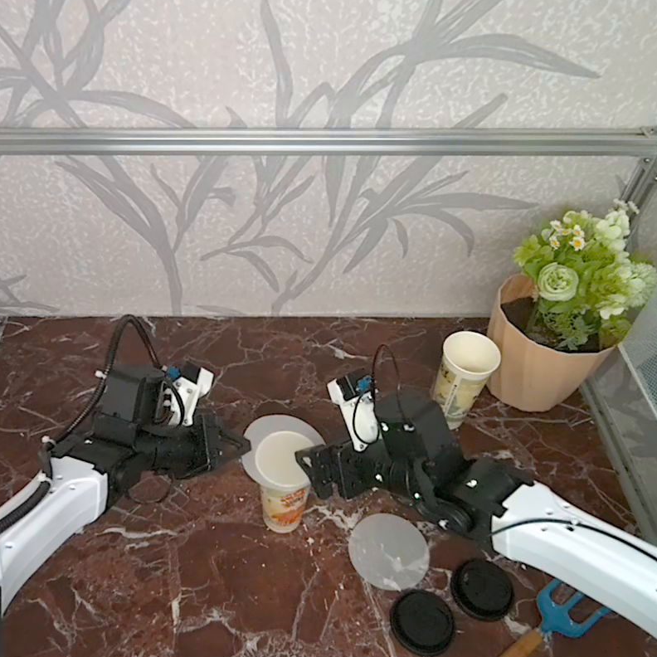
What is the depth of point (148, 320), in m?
1.24
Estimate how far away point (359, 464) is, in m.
0.72
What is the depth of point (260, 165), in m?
1.02
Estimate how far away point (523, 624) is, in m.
0.85
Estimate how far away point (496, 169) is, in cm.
102.9
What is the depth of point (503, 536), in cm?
55.3
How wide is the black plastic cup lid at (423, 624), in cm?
8.5
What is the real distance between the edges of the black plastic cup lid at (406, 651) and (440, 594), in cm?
9.3
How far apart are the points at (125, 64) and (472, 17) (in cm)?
49.4
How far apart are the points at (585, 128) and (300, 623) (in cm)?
87.7
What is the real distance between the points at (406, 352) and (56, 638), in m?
0.78
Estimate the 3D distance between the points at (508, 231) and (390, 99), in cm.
35.7
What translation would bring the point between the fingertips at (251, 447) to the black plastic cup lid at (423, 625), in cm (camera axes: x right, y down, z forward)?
23.5, 24.5, 0.9
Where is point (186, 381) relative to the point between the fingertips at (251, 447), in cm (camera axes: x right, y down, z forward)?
-8.5, -9.0, -3.7
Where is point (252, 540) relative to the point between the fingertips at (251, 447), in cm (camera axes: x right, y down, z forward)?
0.1, 15.6, 11.1
